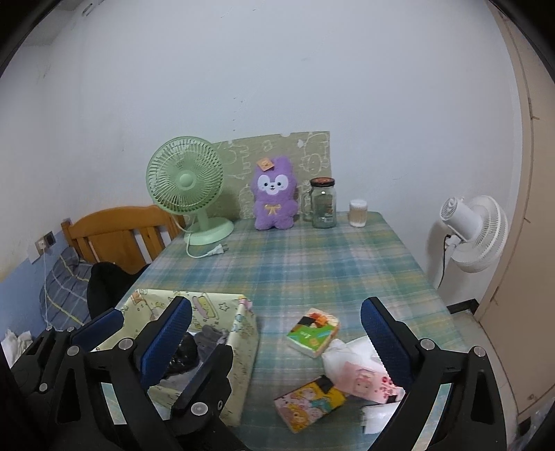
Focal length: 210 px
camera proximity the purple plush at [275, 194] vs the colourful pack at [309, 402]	the colourful pack
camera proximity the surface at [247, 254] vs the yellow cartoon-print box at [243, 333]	the yellow cartoon-print box at [243, 333]
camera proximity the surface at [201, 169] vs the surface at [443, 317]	the surface at [443, 317]
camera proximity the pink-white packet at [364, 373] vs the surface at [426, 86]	the pink-white packet at [364, 373]
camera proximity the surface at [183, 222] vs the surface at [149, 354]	the surface at [149, 354]
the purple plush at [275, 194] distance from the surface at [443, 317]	52.1 centimeters
